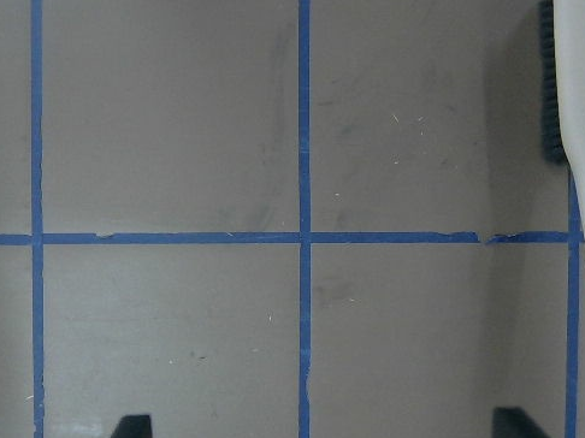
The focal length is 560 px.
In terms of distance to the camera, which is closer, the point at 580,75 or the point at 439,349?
the point at 580,75

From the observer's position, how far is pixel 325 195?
1.636 ft

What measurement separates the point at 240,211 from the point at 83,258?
0.149 meters

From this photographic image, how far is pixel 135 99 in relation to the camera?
0.498 meters

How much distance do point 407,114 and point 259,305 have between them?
21.4 centimetres

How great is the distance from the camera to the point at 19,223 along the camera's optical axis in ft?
1.646

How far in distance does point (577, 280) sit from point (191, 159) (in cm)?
35.7

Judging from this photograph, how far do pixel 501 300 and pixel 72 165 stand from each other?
40.1 centimetres

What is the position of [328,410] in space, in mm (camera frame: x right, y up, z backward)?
(32, -173, -502)

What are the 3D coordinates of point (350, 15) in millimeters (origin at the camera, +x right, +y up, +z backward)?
(51, 180, -495)

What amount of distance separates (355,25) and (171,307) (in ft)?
0.983

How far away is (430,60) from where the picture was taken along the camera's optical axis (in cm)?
49.5

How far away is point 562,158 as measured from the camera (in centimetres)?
49.2

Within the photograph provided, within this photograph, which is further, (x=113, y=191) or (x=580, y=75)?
(x=113, y=191)

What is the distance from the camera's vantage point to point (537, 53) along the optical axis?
1.618 feet

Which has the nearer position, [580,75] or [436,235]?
[580,75]

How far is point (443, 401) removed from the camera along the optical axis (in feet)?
1.644

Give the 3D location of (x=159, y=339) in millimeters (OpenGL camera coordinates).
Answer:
(-121, -110, -503)

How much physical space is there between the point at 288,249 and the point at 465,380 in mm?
196

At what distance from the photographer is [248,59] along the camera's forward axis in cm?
49.7

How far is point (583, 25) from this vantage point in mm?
441
